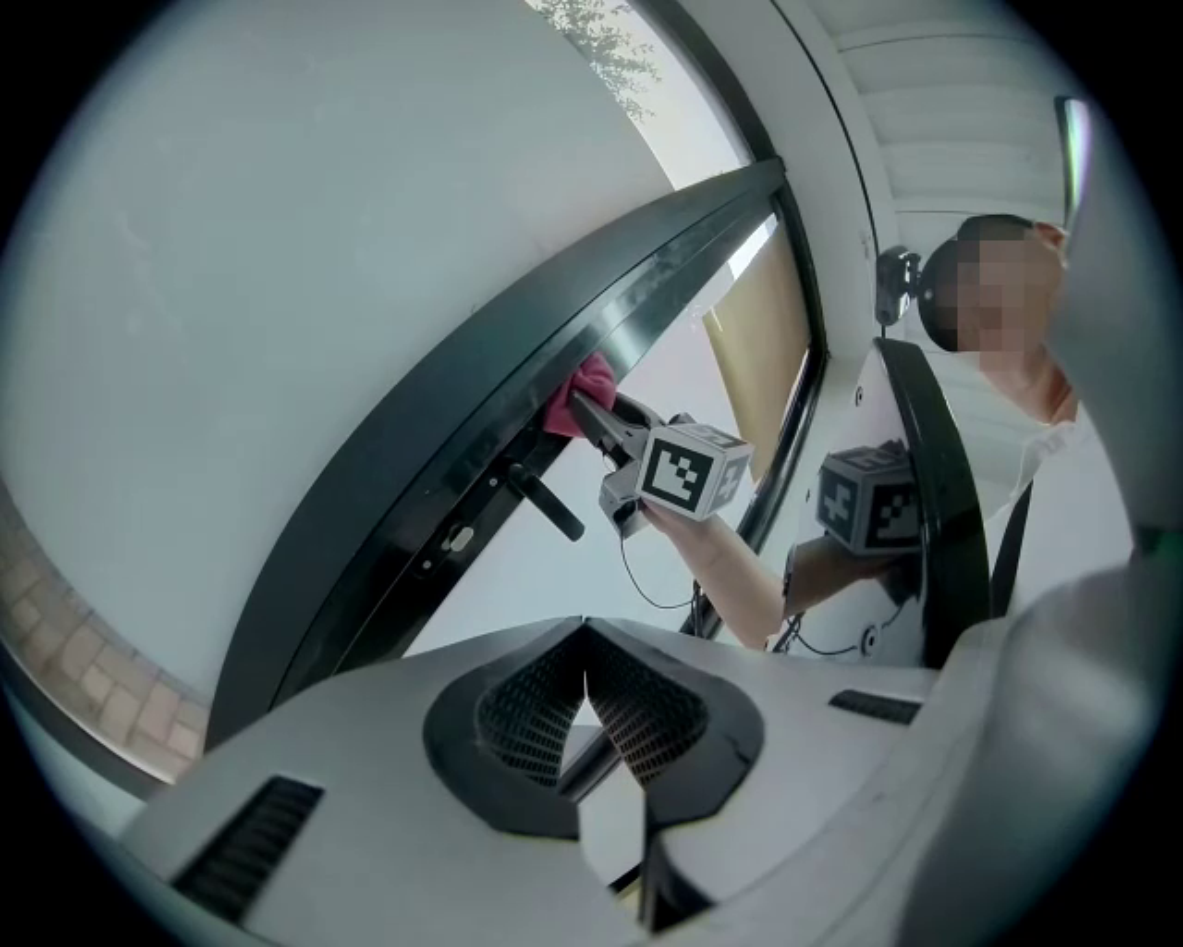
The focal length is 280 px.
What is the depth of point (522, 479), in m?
0.282
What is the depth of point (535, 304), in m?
0.256
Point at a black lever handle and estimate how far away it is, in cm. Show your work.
Pixel: (524, 481)
Endpoints: (511, 467), (580, 537)
Apparent size = sqrt((580 - 511)**2 + (537 - 467)**2) = 98 px
Physical size ~ 10.5 cm
Distance = focal length * physical size / apparent size = 280 * 10.5 / 98 = 30.0 cm
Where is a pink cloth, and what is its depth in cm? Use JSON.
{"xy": [594, 380], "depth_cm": 30.2}
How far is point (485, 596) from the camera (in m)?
0.367
